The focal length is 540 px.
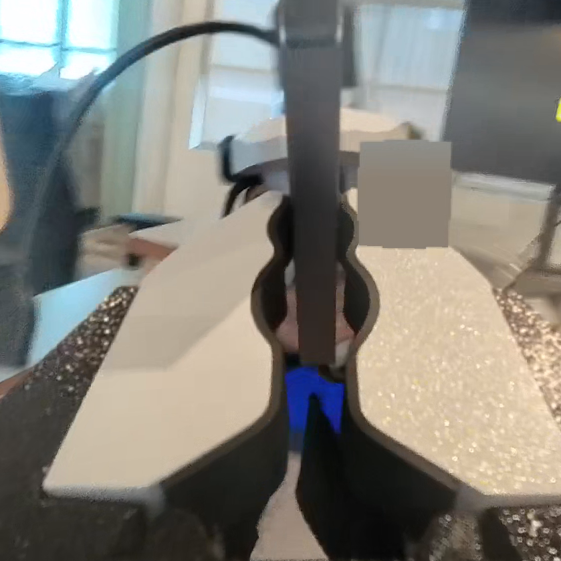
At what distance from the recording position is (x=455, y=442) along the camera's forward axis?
70mm

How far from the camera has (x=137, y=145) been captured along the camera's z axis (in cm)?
450.4

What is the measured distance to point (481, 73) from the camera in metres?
2.584

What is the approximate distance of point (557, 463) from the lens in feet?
0.220

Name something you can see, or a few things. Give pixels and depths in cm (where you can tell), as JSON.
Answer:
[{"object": "thin black cable", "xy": [178, 33]}, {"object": "slim dark grey hub", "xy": [310, 148], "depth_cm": 9.8}]

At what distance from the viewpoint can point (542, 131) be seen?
254.8cm

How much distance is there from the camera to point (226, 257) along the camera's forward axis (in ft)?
0.335
